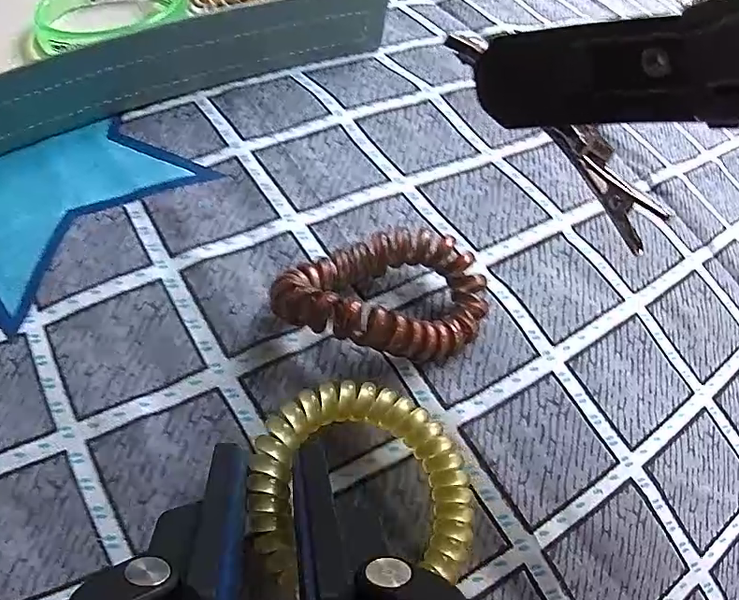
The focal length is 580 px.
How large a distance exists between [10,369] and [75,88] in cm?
10.8

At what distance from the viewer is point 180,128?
0.20 m

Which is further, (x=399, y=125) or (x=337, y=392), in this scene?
(x=399, y=125)

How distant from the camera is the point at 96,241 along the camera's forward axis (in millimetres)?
165

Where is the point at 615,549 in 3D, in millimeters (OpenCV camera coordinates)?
(69, 65, 136)

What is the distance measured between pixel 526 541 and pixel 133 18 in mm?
274

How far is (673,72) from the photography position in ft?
0.25

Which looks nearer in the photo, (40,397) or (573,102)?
(573,102)

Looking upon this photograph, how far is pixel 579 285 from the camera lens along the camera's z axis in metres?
0.19

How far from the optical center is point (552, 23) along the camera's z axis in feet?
1.00

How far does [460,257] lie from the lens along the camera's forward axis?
0.551ft

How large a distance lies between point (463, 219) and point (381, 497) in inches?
3.92

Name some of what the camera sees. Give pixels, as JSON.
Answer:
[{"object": "yellow coil hair tie", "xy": [363, 478]}]

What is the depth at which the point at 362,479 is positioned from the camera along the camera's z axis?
0.451ft

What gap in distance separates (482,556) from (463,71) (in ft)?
0.67

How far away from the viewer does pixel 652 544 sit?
0.451 feet

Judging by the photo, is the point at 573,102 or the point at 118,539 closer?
the point at 573,102

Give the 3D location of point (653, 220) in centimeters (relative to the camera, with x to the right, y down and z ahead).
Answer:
(11.6, -3.2, 21.3)
